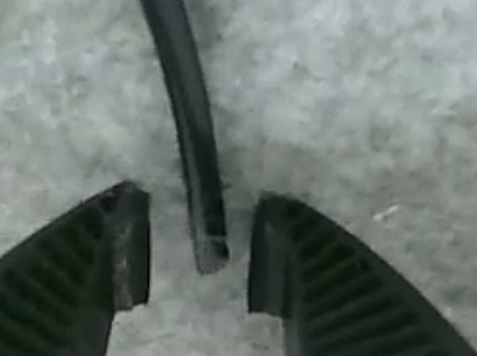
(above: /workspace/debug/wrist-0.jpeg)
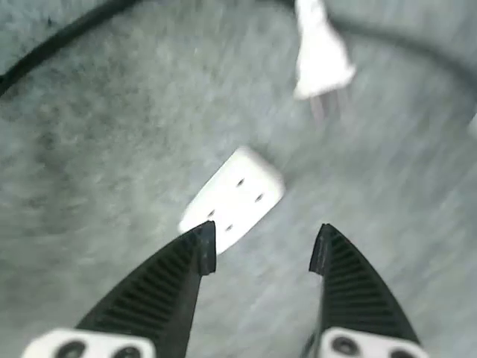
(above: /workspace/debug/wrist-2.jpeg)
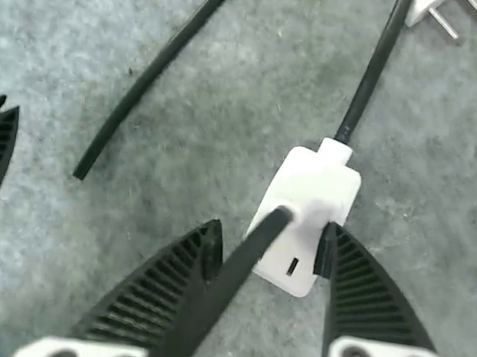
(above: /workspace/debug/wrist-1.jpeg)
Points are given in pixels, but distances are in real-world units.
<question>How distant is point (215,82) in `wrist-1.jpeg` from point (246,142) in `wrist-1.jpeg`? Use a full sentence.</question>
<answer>The vector from point (246,142) in `wrist-1.jpeg` to point (215,82) in `wrist-1.jpeg` has a length of 2.8cm.</answer>
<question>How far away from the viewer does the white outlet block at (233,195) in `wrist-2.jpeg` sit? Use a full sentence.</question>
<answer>The camera sees the white outlet block at (233,195) in `wrist-2.jpeg` at a depth of 16.7cm.</answer>
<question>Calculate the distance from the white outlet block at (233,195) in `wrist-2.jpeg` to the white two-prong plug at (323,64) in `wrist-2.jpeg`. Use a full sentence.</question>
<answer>The Euclidean distance from the white outlet block at (233,195) in `wrist-2.jpeg` to the white two-prong plug at (323,64) in `wrist-2.jpeg` measures 7.4cm.</answer>
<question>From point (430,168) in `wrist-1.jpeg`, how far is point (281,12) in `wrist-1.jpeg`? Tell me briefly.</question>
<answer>The distance from point (430,168) in `wrist-1.jpeg` to point (281,12) in `wrist-1.jpeg` is 8.5cm.</answer>
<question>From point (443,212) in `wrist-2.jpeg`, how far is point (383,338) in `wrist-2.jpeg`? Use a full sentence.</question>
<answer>The vector from point (443,212) in `wrist-2.jpeg` to point (383,338) in `wrist-2.jpeg` has a length of 13.7cm.</answer>
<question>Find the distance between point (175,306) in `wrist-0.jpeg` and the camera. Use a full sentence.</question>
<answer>The estimated depth of point (175,306) in `wrist-0.jpeg` from the camera is 13.5cm.</answer>
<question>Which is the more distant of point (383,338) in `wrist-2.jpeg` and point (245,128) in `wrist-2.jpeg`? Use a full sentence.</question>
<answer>Depth comparison of point (383,338) in `wrist-2.jpeg` and point (245,128) in `wrist-2.jpeg`: the farther is point (245,128) in `wrist-2.jpeg`.</answer>
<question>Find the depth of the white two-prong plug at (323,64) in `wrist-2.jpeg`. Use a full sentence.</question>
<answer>The camera depth at the white two-prong plug at (323,64) in `wrist-2.jpeg` is 15.2cm.</answer>
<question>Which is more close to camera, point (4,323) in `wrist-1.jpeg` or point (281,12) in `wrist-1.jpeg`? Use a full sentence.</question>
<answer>Between point (4,323) in `wrist-1.jpeg` and point (281,12) in `wrist-1.jpeg`, the one that comes first in depth is point (281,12) in `wrist-1.jpeg`.</answer>
